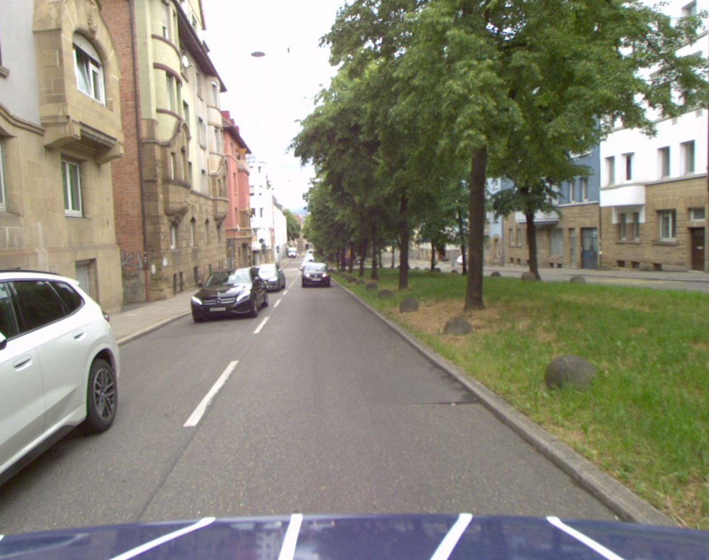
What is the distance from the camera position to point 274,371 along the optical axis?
748 cm

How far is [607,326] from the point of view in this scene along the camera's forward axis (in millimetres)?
6317

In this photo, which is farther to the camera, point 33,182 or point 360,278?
point 360,278

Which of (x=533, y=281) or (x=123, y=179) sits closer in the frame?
(x=533, y=281)

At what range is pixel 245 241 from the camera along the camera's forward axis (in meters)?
48.2

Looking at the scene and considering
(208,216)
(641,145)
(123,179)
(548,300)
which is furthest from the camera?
(208,216)

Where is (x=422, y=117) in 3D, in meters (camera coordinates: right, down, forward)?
(0.94, -2.42, 7.52)

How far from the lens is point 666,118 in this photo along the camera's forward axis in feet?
86.8

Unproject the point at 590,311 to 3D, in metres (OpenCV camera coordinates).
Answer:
(3.31, 0.45, 7.68)

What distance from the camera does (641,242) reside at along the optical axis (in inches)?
1135

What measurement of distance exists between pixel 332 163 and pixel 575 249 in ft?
77.9

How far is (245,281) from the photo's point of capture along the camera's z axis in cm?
1556

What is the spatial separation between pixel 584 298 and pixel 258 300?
8813 millimetres

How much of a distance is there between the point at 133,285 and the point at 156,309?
392 centimetres

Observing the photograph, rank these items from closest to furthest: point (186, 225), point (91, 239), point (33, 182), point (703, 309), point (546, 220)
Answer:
point (703, 309) < point (33, 182) < point (91, 239) < point (186, 225) < point (546, 220)

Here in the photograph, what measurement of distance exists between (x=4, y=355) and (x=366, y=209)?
27.7 meters

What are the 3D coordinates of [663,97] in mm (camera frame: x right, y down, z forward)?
(5703, -3464, 10109)

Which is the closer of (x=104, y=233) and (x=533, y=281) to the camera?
(x=533, y=281)

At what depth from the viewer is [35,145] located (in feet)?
37.4

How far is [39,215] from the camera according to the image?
11.5 meters

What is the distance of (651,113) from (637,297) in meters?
22.5

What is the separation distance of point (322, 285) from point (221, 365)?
9.84 metres

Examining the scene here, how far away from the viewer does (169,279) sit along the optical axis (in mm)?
22227
